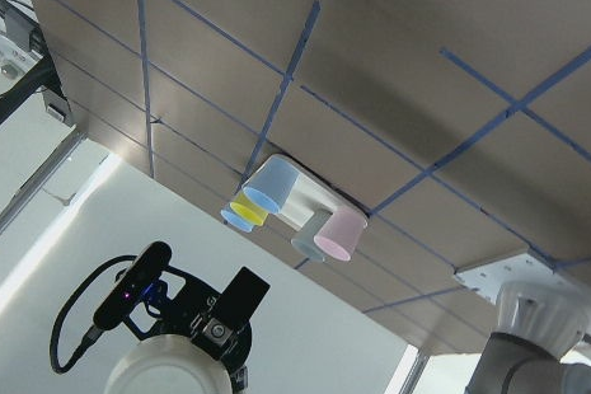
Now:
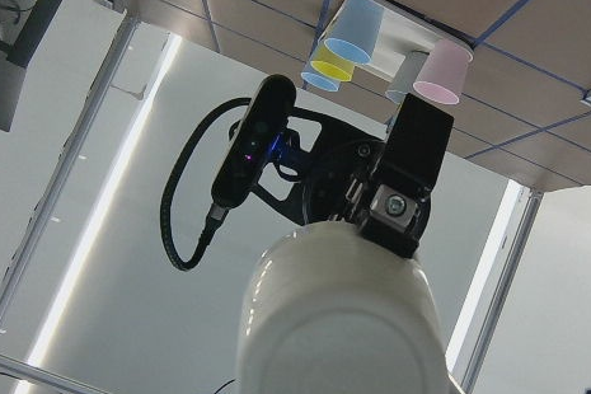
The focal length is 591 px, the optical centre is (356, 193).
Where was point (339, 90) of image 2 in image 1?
[253, 232]
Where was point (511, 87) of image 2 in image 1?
[399, 254]
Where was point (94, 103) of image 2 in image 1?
[21, 203]
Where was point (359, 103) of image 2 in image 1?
[272, 245]
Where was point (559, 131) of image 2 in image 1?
[439, 300]
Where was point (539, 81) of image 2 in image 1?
[420, 254]
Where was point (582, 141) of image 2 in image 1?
[457, 312]
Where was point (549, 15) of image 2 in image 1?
[425, 203]
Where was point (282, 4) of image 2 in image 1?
[216, 150]
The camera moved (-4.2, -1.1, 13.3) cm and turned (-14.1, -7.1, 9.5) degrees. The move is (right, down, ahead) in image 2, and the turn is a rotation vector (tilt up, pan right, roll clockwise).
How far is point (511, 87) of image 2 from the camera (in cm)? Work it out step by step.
Match in image 1: (399, 254)
Lens distortion: small
Corrected for the turn = (399, 254) rotated by (14.1, 7.1, -9.5) degrees = (472, 94)
Parallax in x = 472 − 511 = -39 px
Pixels from centre = 472 − 356 = 116 px
Depth = (focal length × move right − pixels from centre × move ahead) ÷ parallax = (591 × (-4.2) − 116 × 13.3) ÷ (-39) = (-2482.2 − 1542.8) ÷ (-39) = -4025 ÷ (-39) = 103.2 cm
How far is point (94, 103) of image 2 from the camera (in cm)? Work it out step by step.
Match in image 1: (21, 203)
Lens distortion: small
Corrected for the turn = (21, 203) rotated by (14.1, 7.1, -9.5) degrees = (102, 107)
Parallax in x = 102 − 94 = 8 px, too small to triangulate
Depth by eye ≈ 143.1 cm
